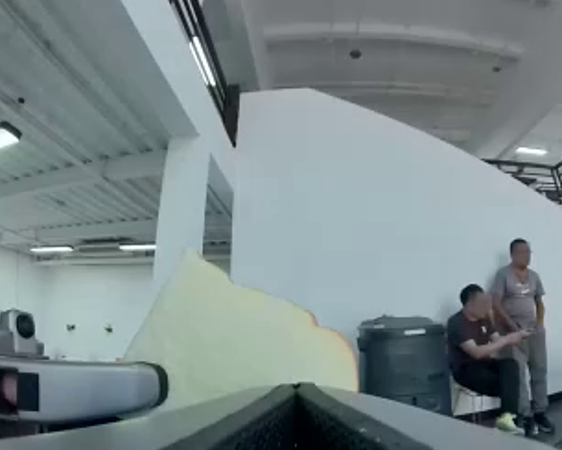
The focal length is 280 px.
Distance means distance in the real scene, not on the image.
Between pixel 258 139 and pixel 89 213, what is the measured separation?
2.89 metres

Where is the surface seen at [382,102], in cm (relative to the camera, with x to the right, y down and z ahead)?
(242.8, -302.9, 631.4)

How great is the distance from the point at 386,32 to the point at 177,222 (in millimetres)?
5305

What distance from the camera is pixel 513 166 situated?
14.983 ft

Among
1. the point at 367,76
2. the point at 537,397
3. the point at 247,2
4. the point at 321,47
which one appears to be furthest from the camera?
the point at 367,76

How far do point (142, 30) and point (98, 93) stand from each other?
895 mm

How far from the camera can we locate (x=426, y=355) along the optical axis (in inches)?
57.28

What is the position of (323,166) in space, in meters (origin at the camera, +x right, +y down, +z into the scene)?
(0.419, -0.585, 2.747)

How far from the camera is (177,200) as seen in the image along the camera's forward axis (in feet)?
5.83

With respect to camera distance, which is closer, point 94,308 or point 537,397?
point 537,397

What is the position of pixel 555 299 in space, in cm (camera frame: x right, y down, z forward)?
(282.1, 71.4, 205.0)

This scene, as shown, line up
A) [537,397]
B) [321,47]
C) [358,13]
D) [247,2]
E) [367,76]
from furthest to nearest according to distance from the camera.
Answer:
[367,76], [321,47], [358,13], [247,2], [537,397]

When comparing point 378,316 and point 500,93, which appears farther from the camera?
point 500,93

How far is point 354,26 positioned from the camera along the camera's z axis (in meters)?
4.52

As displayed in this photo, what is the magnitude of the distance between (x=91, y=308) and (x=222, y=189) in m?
4.16

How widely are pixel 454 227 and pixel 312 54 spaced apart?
4.54 m

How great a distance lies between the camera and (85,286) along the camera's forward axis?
4.88 metres

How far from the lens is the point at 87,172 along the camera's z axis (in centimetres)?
251.2

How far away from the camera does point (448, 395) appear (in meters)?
1.38

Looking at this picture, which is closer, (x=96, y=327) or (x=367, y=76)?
(x=96, y=327)

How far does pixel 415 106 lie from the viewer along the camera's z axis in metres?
6.32

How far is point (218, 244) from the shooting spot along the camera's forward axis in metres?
4.69

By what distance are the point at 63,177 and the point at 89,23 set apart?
210.6cm
